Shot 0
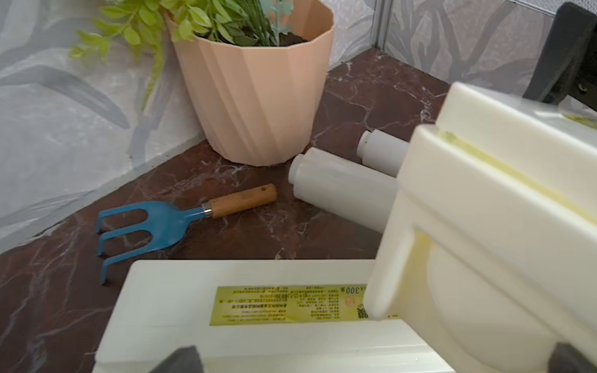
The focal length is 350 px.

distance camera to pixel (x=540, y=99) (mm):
162
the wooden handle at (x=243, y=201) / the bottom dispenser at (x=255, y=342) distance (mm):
207
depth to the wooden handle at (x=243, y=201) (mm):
460
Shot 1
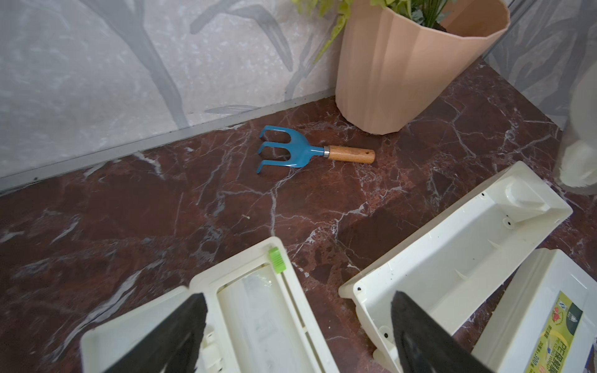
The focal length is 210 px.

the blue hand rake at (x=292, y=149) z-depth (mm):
336
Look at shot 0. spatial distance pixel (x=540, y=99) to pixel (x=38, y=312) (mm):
457
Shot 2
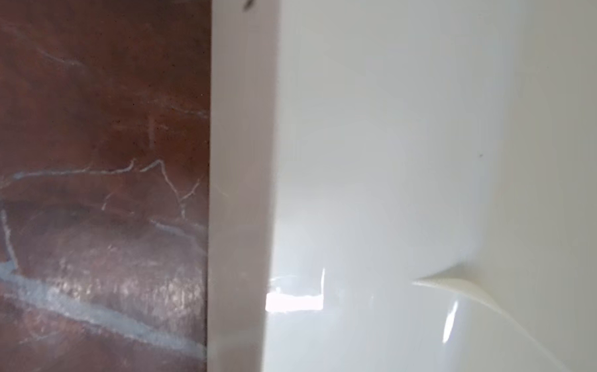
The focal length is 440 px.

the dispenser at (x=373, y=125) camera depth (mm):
133
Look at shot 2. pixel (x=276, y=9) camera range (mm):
115
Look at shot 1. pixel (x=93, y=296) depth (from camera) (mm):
240
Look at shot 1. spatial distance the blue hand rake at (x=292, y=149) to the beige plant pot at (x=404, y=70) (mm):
180
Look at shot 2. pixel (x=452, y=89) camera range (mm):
137
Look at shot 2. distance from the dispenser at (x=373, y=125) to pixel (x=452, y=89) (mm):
24
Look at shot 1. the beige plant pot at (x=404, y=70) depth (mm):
267
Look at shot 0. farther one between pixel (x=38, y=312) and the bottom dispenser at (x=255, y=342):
pixel (x=38, y=312)
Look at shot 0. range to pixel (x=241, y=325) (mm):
284
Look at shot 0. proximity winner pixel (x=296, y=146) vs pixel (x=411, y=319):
pixel (x=411, y=319)
